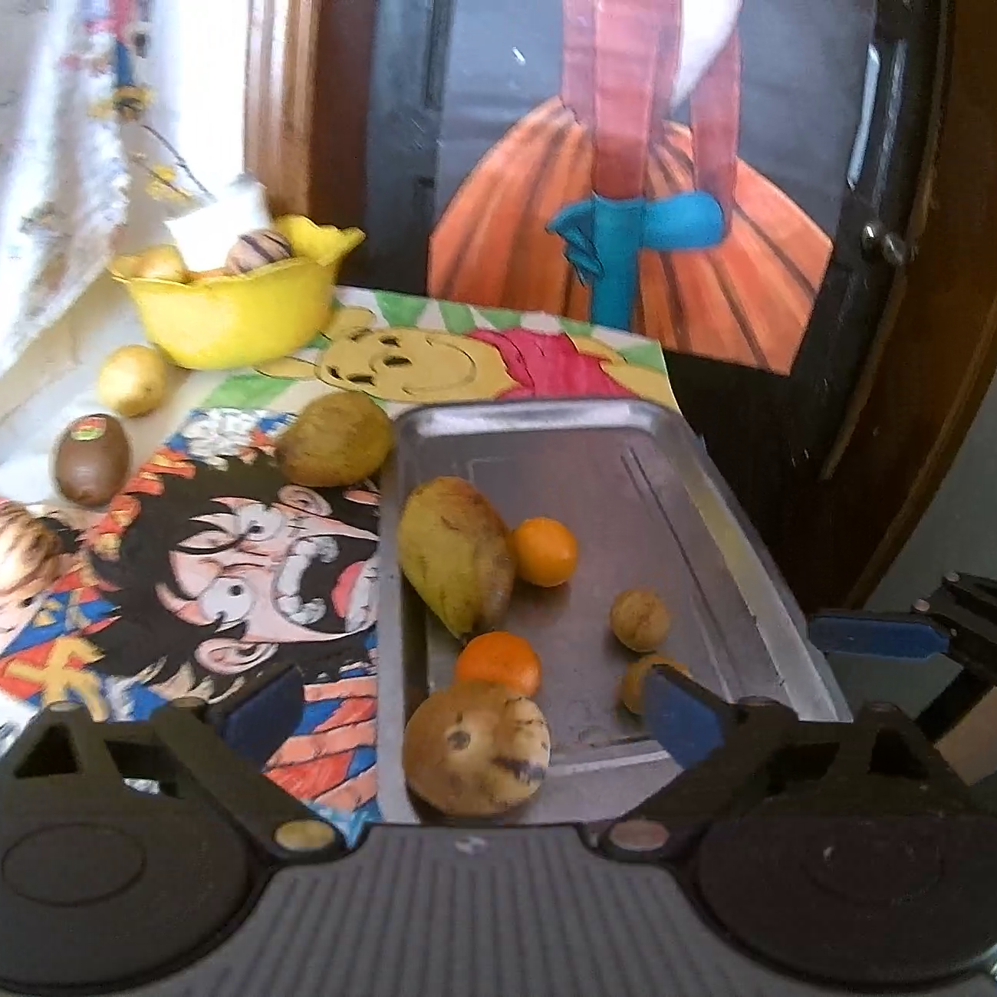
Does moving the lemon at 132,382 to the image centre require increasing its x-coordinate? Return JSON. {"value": "yes"}
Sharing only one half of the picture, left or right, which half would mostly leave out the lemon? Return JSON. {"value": "right"}
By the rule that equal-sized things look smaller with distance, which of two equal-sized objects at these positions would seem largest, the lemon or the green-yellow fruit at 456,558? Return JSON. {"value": "the green-yellow fruit"}
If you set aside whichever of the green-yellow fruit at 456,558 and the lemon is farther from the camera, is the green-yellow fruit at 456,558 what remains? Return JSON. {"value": "yes"}
